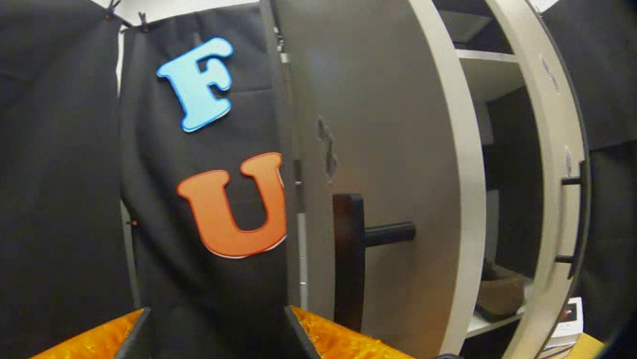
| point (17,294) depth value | 381 millimeters. |
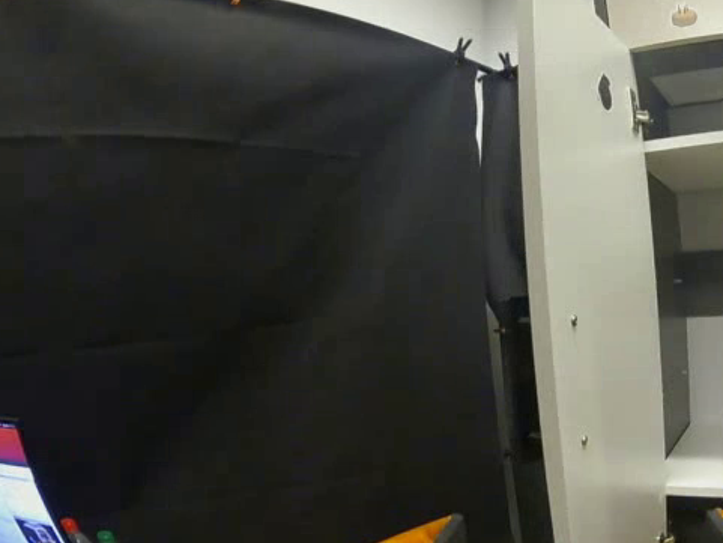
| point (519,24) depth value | 310 millimeters. |
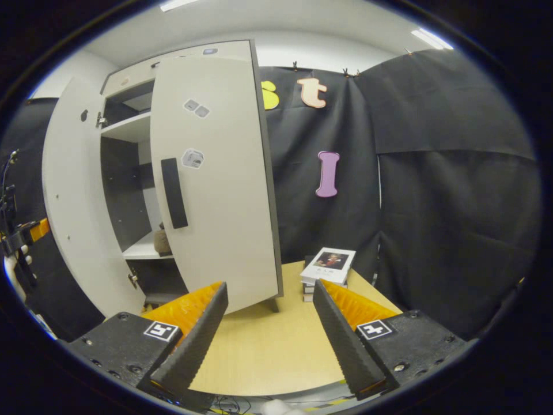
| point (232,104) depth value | 364 millimeters. |
